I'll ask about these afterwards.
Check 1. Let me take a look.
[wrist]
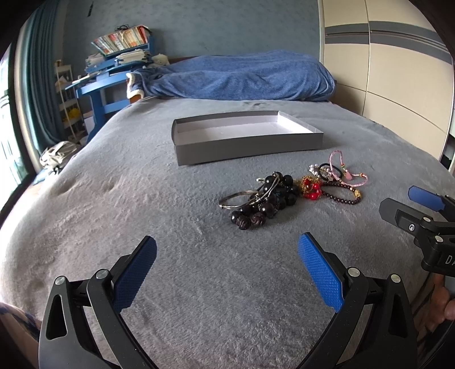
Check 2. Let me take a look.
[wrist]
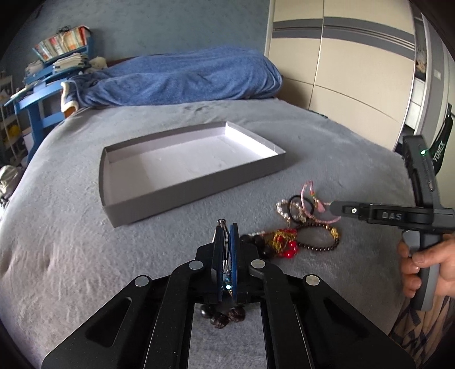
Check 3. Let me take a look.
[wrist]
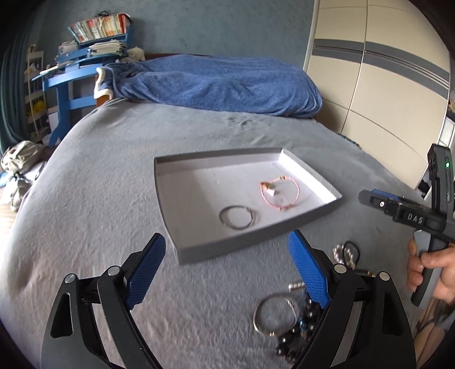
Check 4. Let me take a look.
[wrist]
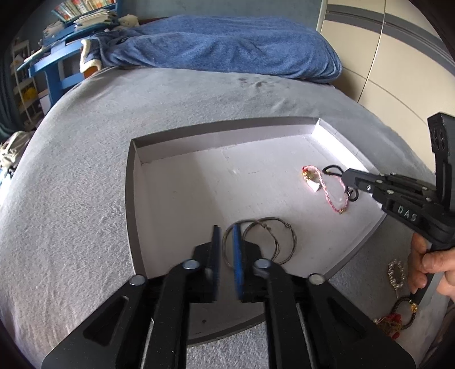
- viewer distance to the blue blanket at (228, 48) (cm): 61.6
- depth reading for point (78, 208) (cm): 13.5
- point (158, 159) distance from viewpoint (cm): 19.3
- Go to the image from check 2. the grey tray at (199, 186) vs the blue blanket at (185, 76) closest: grey tray
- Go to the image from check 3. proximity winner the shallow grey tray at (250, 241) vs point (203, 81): shallow grey tray at (250, 241)
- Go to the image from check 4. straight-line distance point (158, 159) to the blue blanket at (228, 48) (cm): 74.3
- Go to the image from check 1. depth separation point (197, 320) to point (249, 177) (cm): 15.0
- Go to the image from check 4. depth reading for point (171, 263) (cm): 12.1
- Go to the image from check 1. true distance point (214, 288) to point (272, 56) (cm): 147.1
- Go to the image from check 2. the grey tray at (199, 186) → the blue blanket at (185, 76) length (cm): 91.0
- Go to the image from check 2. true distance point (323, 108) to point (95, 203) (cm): 166.1
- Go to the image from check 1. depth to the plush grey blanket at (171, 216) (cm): 18.6
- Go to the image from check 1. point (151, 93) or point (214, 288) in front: point (214, 288)
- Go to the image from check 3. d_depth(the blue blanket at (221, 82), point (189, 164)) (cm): 53.0
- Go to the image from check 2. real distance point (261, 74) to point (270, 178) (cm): 93.2
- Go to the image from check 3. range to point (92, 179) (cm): 25.2
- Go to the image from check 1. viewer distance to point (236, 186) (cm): 23.1
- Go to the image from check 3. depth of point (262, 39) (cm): 131.4
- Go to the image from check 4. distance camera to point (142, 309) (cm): 4.7
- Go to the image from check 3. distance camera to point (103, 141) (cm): 37.4
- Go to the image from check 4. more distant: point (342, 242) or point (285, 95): point (285, 95)
